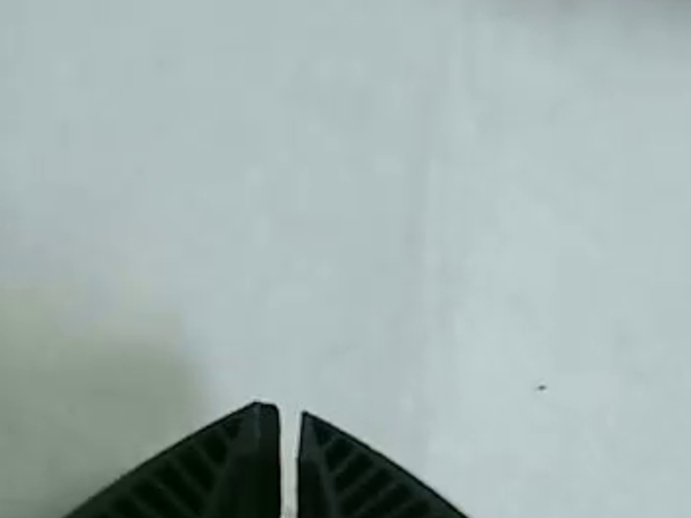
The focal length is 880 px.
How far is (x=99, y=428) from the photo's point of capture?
13.2 cm

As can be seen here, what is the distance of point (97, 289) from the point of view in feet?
0.442

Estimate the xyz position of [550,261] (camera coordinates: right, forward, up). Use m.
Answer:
(0.037, 0.162, -0.001)

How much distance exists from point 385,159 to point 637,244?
52mm

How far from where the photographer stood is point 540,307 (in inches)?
6.29

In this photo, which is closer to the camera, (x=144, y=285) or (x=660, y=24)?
(x=144, y=285)

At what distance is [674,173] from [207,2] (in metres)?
0.093

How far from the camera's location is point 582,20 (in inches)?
6.72

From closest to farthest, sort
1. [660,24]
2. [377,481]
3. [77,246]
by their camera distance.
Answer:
1. [377,481]
2. [77,246]
3. [660,24]

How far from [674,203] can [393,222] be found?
2.30 inches

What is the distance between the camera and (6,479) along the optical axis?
127 millimetres

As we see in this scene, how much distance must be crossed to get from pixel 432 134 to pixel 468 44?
1.9 cm

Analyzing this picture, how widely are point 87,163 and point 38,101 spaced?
12 millimetres

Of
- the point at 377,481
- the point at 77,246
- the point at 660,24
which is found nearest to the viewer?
the point at 377,481

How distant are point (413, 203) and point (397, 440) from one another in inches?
1.61

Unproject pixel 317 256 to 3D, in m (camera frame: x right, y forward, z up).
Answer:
(-0.005, 0.147, 0.000)

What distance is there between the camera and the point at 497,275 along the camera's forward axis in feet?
0.517

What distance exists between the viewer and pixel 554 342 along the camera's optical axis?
16.0 centimetres

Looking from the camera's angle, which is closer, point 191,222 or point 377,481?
point 377,481

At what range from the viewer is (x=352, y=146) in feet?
0.498

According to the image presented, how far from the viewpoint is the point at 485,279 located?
0.157 metres

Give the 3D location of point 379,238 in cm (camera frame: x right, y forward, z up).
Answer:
(0.6, 15.1, 0.3)

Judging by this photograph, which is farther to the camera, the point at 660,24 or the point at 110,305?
the point at 660,24
